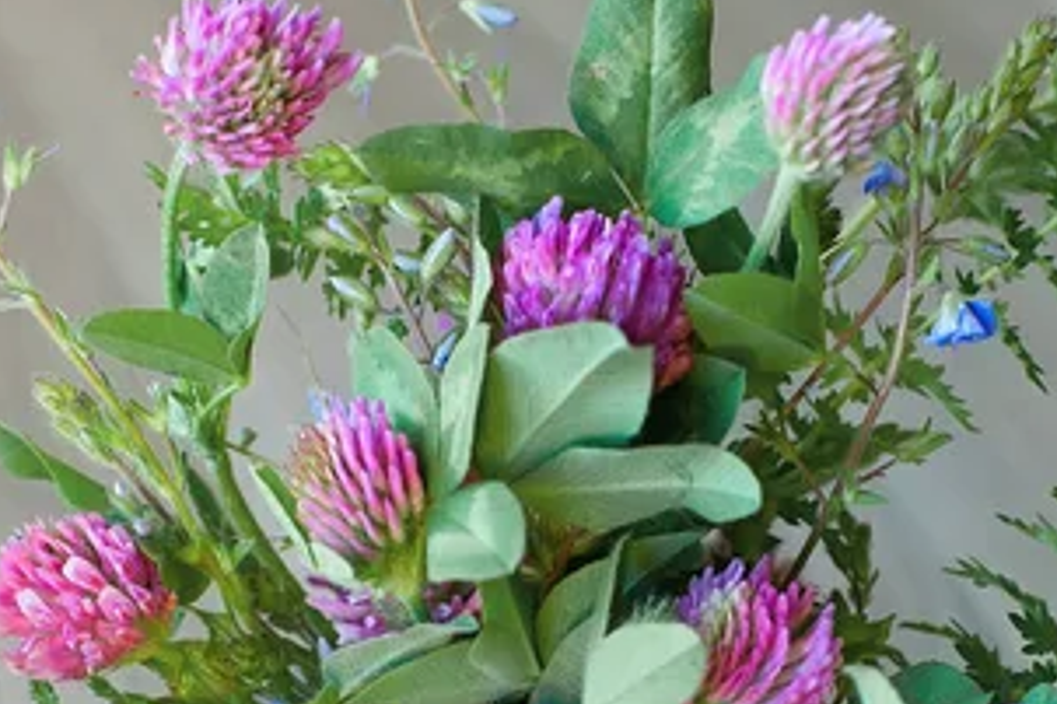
Operator: Estimate the camera's range to the green leaf at pixel x=642, y=47.
Robot: 52.4 cm
Operator: Depth reading at the purple clover flower at pixel x=243, y=75?
Robot: 49.2 cm
